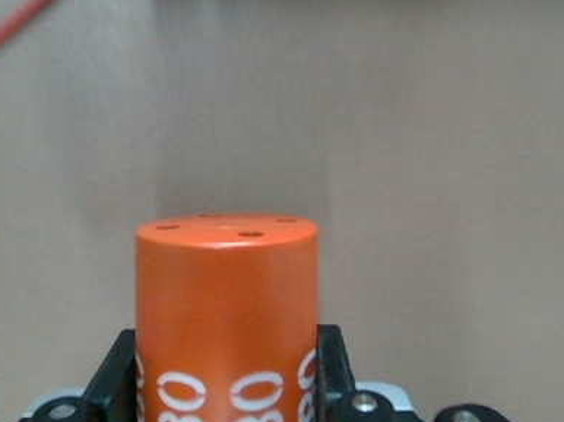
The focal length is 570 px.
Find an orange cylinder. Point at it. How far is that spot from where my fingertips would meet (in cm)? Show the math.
Where the fingertips would meet: at (230, 357), depth ~ 16.4 cm
Orange cylinder: at (224, 282), depth ~ 11.6 cm
Forward = object depth - fingertip depth = 11.6 - 16.4 = -4.8 cm
Right of the fingertips ~ 0.2 cm
Down from the fingertips ~ -3.4 cm
Straight-line distance = sqrt(forward**2 + right**2 + down**2) = sqrt((-4.8)**2 + 0.2**2 + (-3.4)**2) = 5.9 cm
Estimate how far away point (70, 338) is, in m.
0.20
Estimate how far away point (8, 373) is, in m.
0.19
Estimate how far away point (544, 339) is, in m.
0.22
